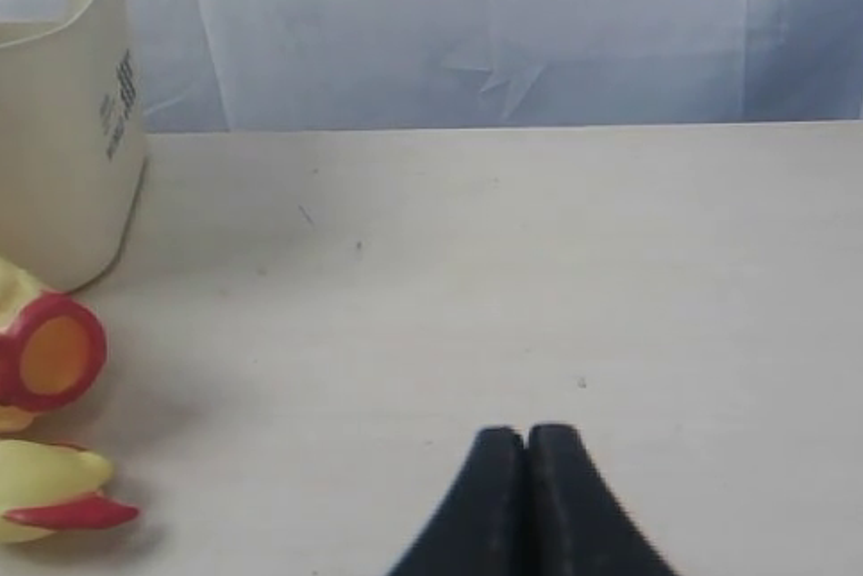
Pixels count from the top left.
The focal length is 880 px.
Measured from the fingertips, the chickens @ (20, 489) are 11 inches away.
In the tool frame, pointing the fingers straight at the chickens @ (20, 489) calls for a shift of 7 inches left and 5 inches down.
